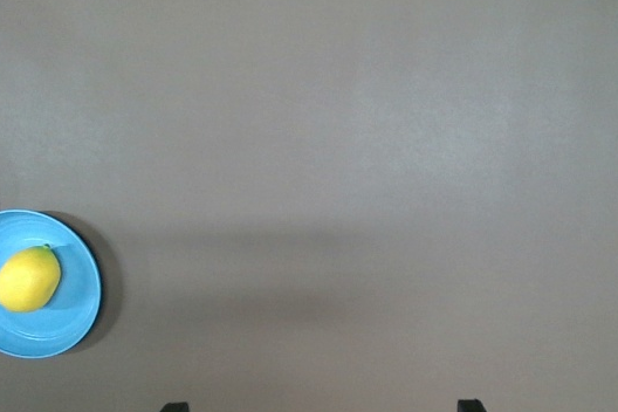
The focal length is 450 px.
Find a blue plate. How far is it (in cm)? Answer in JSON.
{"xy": [43, 332], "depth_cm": 60.5}
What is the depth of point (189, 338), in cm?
61.3
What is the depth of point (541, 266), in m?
0.586
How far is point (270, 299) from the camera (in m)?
0.603
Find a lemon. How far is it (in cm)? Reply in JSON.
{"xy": [26, 283], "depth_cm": 54.5}
